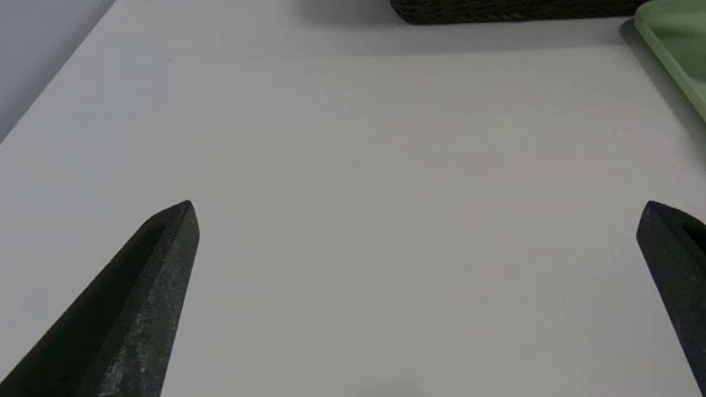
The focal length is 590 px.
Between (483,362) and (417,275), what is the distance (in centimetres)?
5.3

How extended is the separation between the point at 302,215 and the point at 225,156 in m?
0.074

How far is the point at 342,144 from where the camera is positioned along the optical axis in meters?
0.344

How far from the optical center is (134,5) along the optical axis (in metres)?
0.537

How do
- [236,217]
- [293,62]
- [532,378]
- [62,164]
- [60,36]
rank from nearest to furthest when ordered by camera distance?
[532,378], [236,217], [62,164], [293,62], [60,36]

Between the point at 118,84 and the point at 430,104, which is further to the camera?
the point at 118,84

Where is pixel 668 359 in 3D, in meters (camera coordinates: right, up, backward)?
(0.118, -0.060, -0.213)

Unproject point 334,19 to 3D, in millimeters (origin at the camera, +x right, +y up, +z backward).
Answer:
(-15, 142, -483)

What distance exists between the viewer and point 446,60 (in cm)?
41.7

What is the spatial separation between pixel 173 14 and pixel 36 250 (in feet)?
0.950

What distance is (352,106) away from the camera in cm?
37.7

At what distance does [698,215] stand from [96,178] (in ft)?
1.028

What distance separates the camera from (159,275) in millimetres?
98

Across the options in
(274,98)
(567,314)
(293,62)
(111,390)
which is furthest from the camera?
(293,62)

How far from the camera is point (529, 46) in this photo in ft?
1.390

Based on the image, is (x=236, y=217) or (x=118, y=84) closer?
(x=236, y=217)

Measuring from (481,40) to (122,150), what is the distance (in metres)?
0.259

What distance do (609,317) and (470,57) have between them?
0.236 meters

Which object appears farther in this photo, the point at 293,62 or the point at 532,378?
the point at 293,62

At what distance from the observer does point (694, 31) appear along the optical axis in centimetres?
41.8

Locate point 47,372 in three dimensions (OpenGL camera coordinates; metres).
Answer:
(-0.041, -0.023, -0.078)

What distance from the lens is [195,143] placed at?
0.357m

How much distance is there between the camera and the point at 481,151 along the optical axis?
330 millimetres
